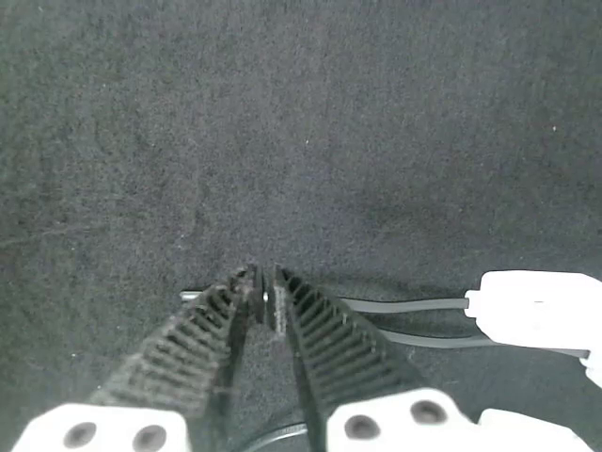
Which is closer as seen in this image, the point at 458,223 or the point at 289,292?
the point at 289,292

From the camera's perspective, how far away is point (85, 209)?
0.183m

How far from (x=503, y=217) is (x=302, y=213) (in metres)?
0.089

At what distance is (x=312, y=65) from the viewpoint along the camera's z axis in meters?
0.177

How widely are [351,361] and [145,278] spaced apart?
0.410ft

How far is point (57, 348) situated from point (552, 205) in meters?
0.228

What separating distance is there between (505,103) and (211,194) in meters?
0.131

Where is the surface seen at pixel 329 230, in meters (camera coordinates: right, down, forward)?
(0.015, 0.005, 0.188)

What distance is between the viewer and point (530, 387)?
0.201 m

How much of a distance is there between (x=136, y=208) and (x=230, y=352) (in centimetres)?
10.9

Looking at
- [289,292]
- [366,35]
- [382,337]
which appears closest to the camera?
[382,337]

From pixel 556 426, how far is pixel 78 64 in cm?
26.9

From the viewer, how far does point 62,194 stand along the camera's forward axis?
0.598 feet

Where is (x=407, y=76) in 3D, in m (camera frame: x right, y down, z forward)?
(0.047, -0.060, 0.179)

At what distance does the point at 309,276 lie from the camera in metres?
0.191

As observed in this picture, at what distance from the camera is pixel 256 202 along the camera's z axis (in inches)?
7.29

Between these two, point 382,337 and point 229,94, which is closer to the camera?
point 382,337

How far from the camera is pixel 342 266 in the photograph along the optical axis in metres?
0.190

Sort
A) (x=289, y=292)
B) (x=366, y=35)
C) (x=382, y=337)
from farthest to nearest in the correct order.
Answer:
(x=366, y=35)
(x=289, y=292)
(x=382, y=337)

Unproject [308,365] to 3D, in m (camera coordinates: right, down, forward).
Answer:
(0.003, 0.031, 0.091)

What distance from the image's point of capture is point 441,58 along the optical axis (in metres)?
0.178

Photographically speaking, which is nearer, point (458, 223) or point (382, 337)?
point (382, 337)

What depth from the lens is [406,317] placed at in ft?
0.639
